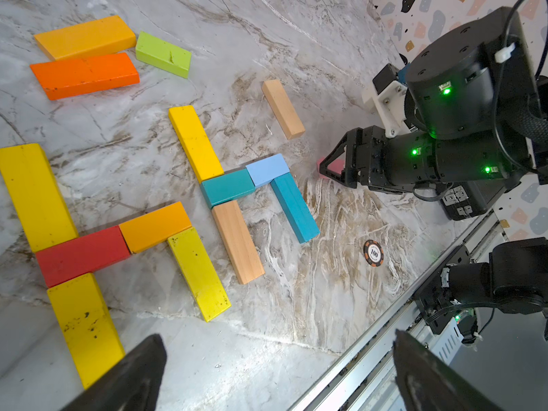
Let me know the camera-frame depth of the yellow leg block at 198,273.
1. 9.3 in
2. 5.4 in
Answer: 1
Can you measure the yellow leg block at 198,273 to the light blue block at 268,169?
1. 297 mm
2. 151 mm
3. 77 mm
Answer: 2
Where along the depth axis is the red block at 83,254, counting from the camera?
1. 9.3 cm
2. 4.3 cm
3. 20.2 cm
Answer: 3
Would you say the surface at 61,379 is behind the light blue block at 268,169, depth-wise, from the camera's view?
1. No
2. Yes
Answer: 1
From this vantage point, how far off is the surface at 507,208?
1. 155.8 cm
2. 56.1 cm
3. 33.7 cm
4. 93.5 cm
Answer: 2
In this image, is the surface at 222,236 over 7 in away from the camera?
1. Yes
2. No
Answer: 1
